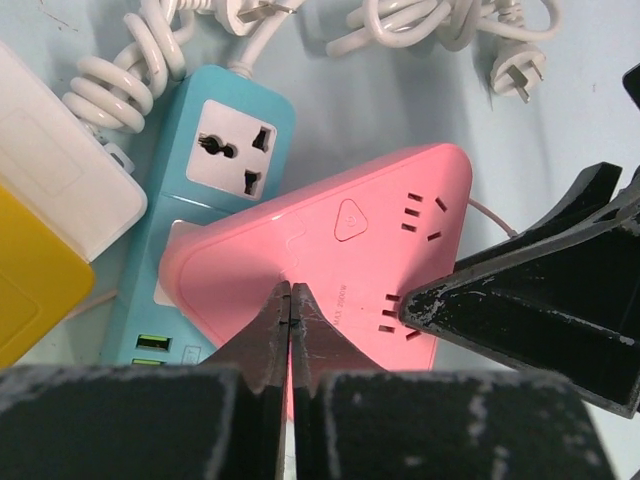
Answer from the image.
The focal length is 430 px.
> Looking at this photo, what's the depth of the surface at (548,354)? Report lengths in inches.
approx. 6.4 inches
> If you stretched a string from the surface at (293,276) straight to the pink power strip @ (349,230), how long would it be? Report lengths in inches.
approx. 1.1 inches
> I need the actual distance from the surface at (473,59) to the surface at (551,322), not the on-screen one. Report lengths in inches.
approx. 8.2 inches
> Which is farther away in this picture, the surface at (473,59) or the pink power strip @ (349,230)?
the surface at (473,59)
